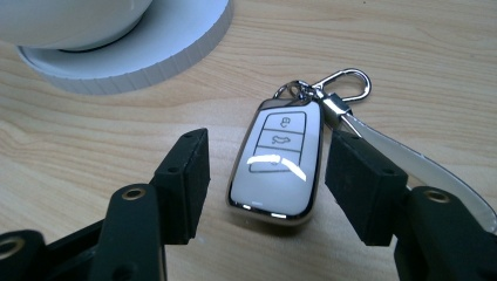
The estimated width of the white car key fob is 1.5 inches.
